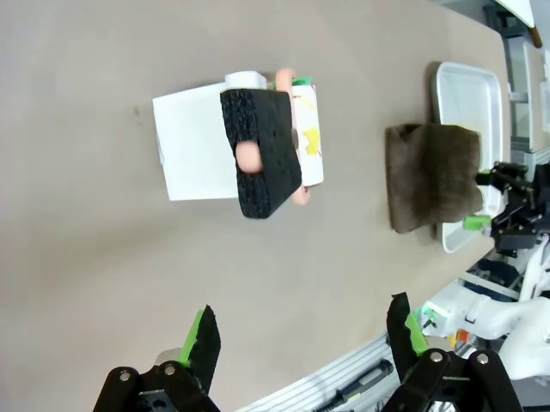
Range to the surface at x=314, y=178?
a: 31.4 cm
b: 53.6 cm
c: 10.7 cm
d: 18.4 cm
a

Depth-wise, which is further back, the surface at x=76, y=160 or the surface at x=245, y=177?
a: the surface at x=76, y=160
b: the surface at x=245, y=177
a

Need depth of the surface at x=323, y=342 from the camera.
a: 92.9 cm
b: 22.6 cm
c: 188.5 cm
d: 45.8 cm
d

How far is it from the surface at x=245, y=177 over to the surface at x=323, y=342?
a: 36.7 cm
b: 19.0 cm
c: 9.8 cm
a

